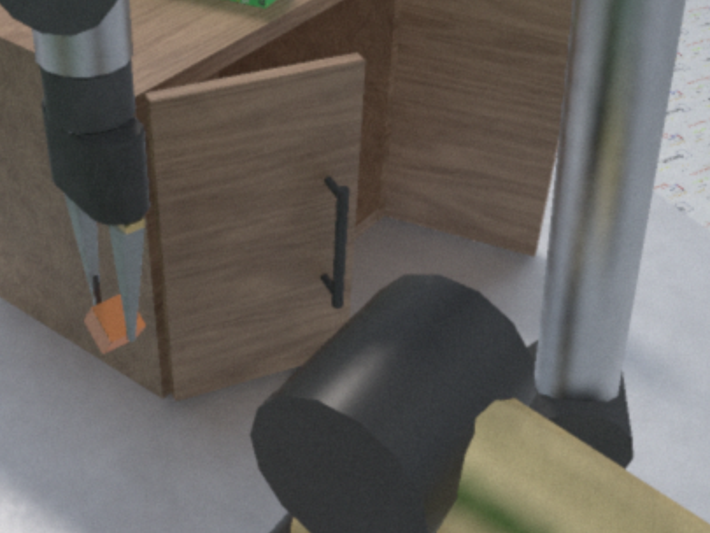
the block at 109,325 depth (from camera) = 29.0 inches
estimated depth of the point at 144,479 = 35.5 inches
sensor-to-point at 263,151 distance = 33.0 inches
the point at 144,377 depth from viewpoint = 38.4 inches
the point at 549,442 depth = 20.4 inches
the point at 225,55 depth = 33.1 inches
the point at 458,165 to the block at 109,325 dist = 20.3 inches
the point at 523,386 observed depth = 21.5 inches
